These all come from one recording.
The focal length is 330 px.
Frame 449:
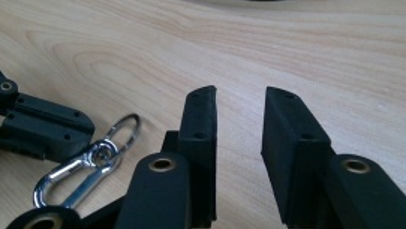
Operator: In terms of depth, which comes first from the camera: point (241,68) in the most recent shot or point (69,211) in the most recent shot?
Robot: point (69,211) in the most recent shot
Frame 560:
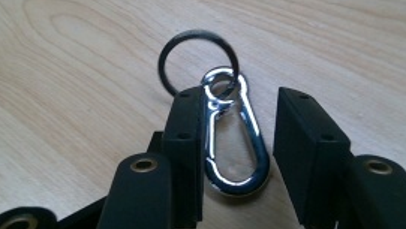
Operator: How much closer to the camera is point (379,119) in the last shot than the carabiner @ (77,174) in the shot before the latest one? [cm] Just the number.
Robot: 6
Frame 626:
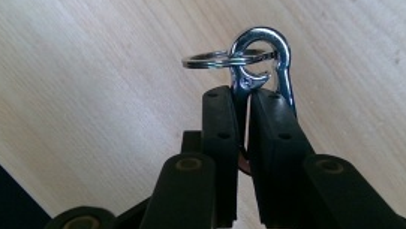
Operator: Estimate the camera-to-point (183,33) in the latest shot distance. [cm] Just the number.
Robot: 17
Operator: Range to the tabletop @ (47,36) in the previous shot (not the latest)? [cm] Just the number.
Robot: 15
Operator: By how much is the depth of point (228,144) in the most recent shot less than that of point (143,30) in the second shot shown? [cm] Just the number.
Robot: 7
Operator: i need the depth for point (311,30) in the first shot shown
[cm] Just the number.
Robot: 19
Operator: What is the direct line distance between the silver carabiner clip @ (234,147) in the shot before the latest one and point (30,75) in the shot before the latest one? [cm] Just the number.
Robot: 10
